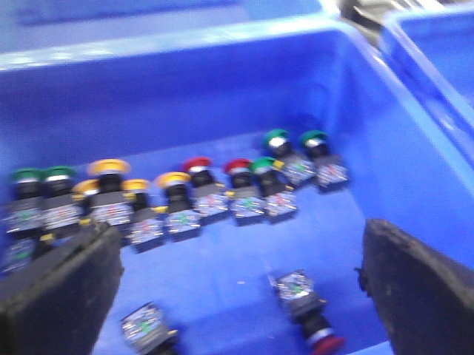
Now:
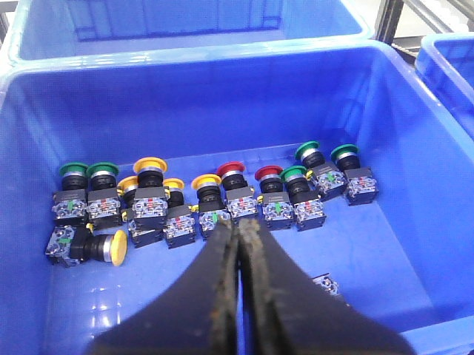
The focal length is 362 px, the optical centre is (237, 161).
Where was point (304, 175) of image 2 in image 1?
[274, 167]
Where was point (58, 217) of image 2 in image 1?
[12, 229]
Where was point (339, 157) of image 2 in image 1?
[309, 145]
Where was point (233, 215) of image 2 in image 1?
[203, 214]
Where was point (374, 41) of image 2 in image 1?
[335, 22]
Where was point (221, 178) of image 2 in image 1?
[189, 175]
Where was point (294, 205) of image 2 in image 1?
[265, 200]
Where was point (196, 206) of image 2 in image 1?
[165, 207]
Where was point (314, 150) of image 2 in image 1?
[283, 140]
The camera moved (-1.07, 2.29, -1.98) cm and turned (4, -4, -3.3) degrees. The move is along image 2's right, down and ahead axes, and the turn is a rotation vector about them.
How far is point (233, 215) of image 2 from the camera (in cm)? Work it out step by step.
In image 1: (203, 214)
Lens distortion: small
Corrected for the turn = (203, 214) rotated by (-4, 4, 3.3) degrees = (224, 238)
Shift in y = 238 − 215 = 23 px
Pixels from centre = 238 − 161 = 77 px
Depth = (focal length × move down − pixels from centre × move ahead) / shift = (362 × 2.29 − 77 × (-1.98)) / 23 = (828.98 − (-152.46)) / 23 = 981.44 / 23 = 42.7 cm
